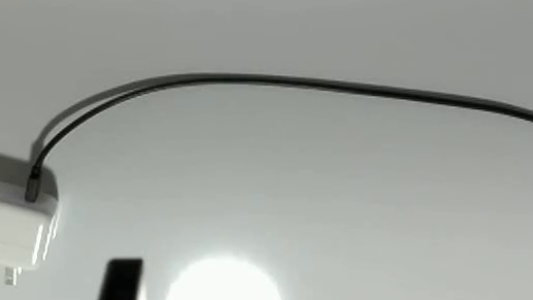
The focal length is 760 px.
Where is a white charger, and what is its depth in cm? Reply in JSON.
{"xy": [15, 224], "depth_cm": 45.8}
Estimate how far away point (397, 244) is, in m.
0.494
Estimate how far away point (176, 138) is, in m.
0.465
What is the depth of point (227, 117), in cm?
45.9
